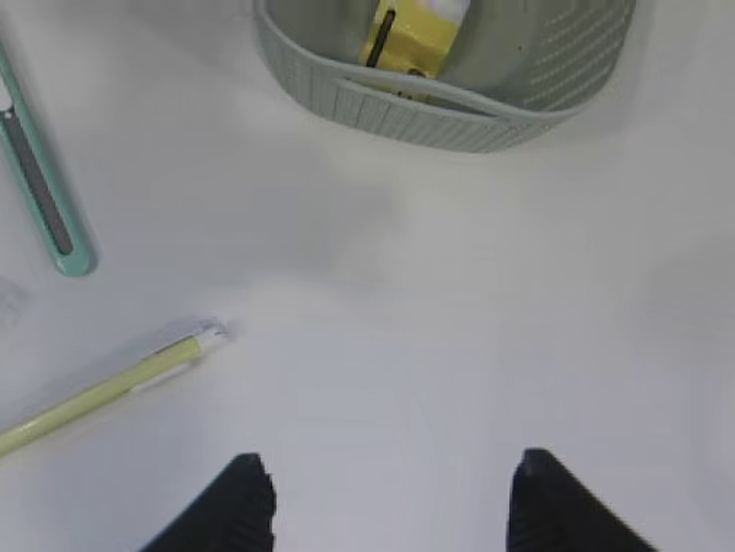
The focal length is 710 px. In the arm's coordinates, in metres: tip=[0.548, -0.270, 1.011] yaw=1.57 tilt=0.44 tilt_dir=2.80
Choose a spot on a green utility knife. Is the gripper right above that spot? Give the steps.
Green utility knife: pixel (44, 188)
Spot straight below the gripper: (305, 369)
Gap right in the image: about -0.115 m
Gap up in the image: about 0.083 m
Image right, in the arm's axes = (cos(yaw), sin(yaw)) = (cos(1.57), sin(1.57)) = (0.001, 1.000)
Image up, in the arm's axes = (-sin(yaw), cos(yaw)) = (-1.000, 0.001)
Move = gap right * image right + gap up * image up = -0.115 * (0.001, 1.000) + 0.083 * (-1.000, 0.001) = (-0.083, -0.115) m
Target = tip + move = (0.548, -0.270) + (-0.083, -0.115) = (0.465, -0.385) m
Distance to move = sqrt((-0.083)^2 + (-0.115)^2) = 0.142 m
Lined up (within 0.02 m)? 0.142 >= 0.02, so no
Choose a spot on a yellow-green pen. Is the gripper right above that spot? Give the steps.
Yellow-green pen: pixel (173, 360)
Spot straight below the gripper: (305, 369)
Gap right in the image: about -0.059 m
Gap up in the image: about 0.006 m
Image right, in the arm's axes = (cos(yaw), sin(yaw)) = (cos(1.57), sin(1.57)) = (0.001, 1.000)
Image up, in the arm's axes = (-sin(yaw), cos(yaw)) = (-1.000, 0.001)
Move = gap right * image right + gap up * image up = -0.059 * (0.001, 1.000) + 0.006 * (-1.000, 0.001) = (-0.006, -0.059) m
Target = tip + move = (0.548, -0.270) + (-0.006, -0.059) = (0.542, -0.329) m
Distance to move = sqrt((-0.006)^2 + (-0.059)^2) = 0.059 m
Lined up (within 0.02 m)? 0.059 >= 0.02, so no
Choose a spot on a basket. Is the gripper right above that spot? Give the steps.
Basket: pixel (529, 61)
Spot straight below the gripper: (305, 369)
Gap right in the image: about 0.115 m
Gap up in the image: about 0.155 m
Image right, in the arm's axes = (cos(yaw), sin(yaw)) = (cos(1.57), sin(1.57)) = (0.001, 1.000)
Image up, in the arm's axes = (-sin(yaw), cos(yaw)) = (-1.000, 0.001)
Move = gap right * image right + gap up * image up = 0.115 * (0.001, 1.000) + 0.155 * (-1.000, 0.001) = (-0.155, 0.115) m
Target = tip + move = (0.548, -0.270) + (-0.155, 0.115) = (0.393, -0.155) m
Distance to move = sqrt((-0.155)^2 + 0.115^2) = 0.193 m
Lined up (within 0.02 m)? 0.193 >= 0.02, so no
